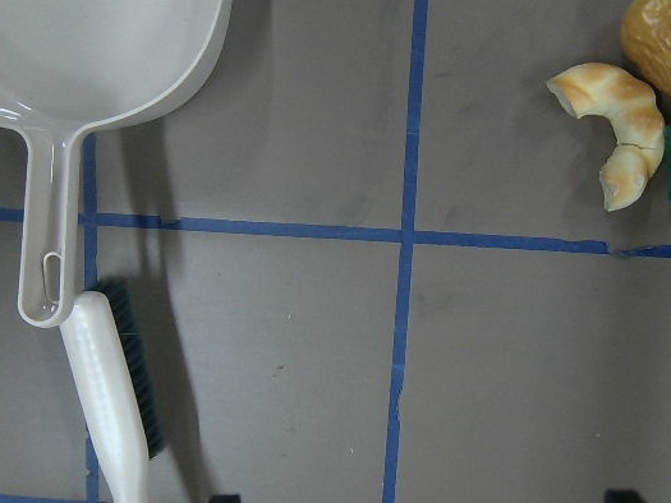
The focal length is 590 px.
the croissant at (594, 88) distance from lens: 16.0 inches
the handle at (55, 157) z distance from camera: 15.2 inches
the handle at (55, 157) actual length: 5.0 inches
